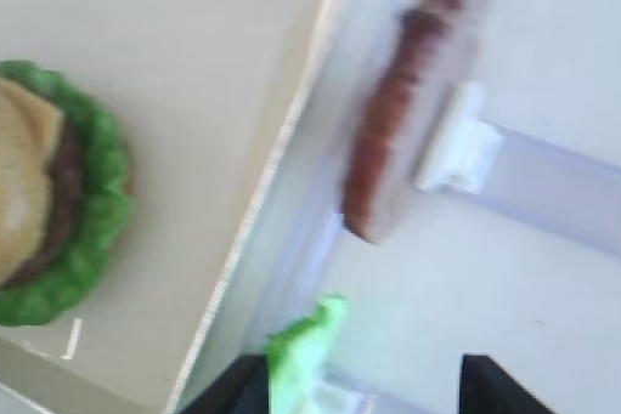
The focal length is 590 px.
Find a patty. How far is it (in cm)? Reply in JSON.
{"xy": [65, 170], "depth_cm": 24.9}
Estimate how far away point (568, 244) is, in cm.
24.6
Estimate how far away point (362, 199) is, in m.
0.178
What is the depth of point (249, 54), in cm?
27.0
